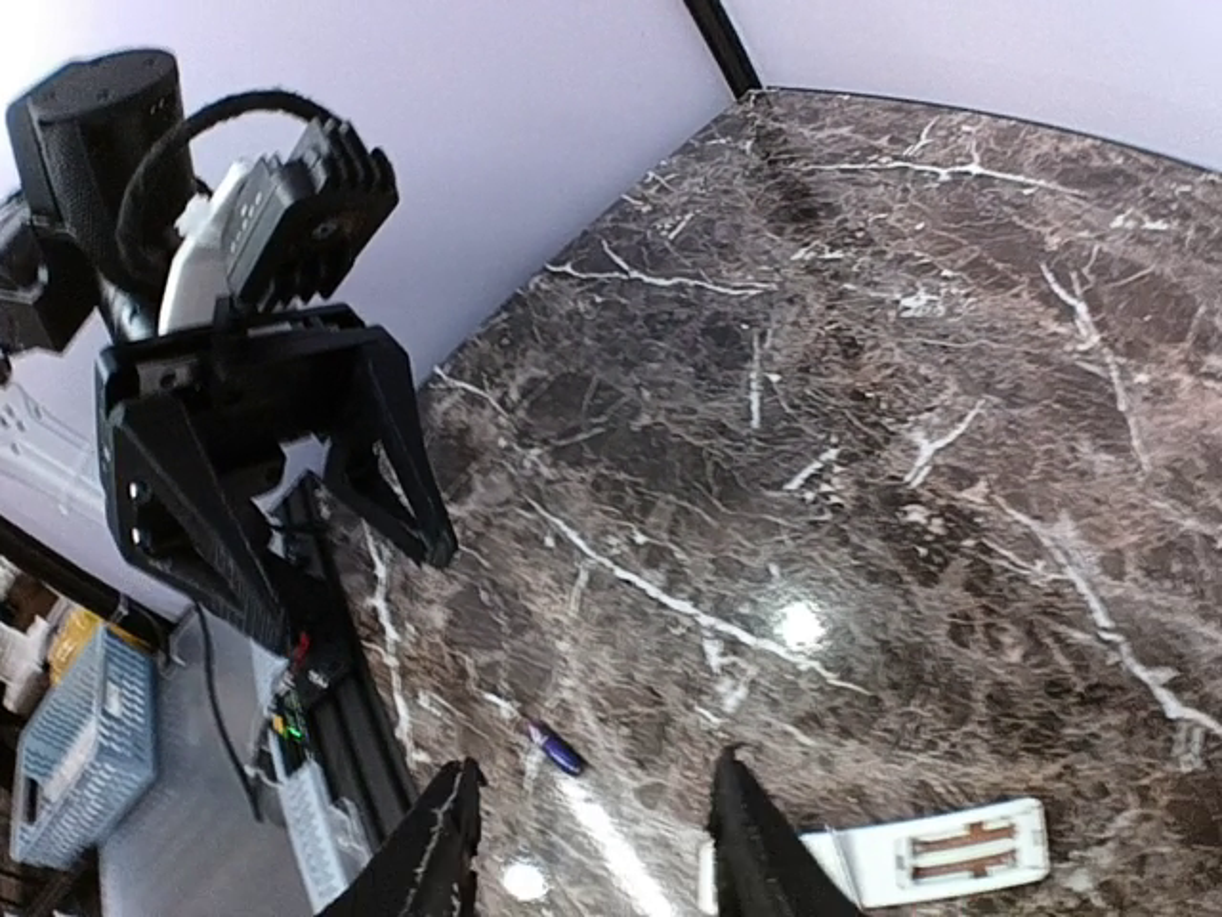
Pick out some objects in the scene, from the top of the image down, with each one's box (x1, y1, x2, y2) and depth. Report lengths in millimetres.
gray plastic basket: [11, 627, 157, 869]; 489 mm
small blue marker: [527, 720, 586, 776]; 348 mm

